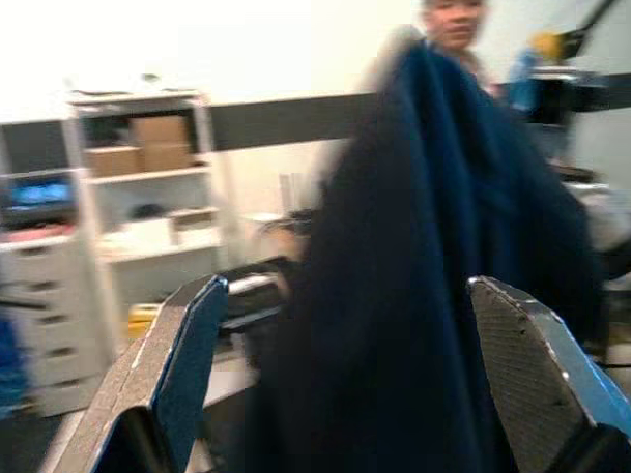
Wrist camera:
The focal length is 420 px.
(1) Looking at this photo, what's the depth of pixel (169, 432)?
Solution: About 0.071 m.
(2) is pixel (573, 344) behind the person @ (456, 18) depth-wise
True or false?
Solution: False.
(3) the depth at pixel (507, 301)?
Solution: About 0.091 m.
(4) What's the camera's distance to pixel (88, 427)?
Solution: About 0.062 m.
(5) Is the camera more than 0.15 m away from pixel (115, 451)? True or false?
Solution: False.
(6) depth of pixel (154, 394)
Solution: About 0.067 m.
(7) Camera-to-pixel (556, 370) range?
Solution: About 0.072 m.
